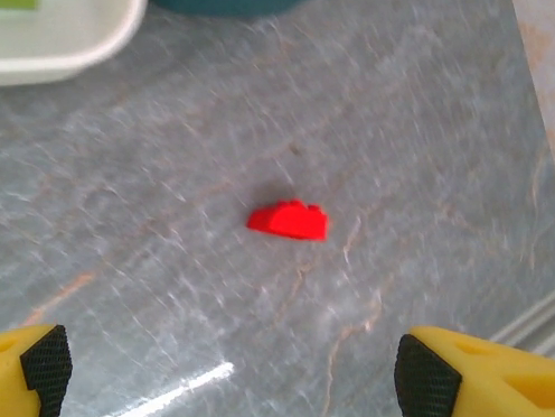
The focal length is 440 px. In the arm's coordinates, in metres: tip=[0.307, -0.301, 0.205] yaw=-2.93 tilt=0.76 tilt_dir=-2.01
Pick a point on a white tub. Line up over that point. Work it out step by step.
White tub: at (9, 65)
Where the gripper would land: (76, 279)
Error right in the image ≈ -0.043 m
Error up in the image ≈ 0.101 m
Image right, in the arm's axes = (cos(yaw), sin(yaw)) = (cos(-2.93), sin(-2.93)) = (-0.978, -0.210)
Image up, in the arm's axes = (-sin(yaw), cos(yaw)) = (0.210, -0.978)
Move = error right · image right + error up · image up = -0.043 · (-0.978, -0.210) + 0.101 · (0.210, -0.978) = (0.063, -0.090) m
Goal = tip + move = (0.307, -0.301) + (0.063, -0.090) = (0.370, -0.391) m
Distance to move = √(0.063² + (-0.090)²) = 0.110 m
Already lined up (within 0.02 m)? 0.110 ≥ 0.02, so no
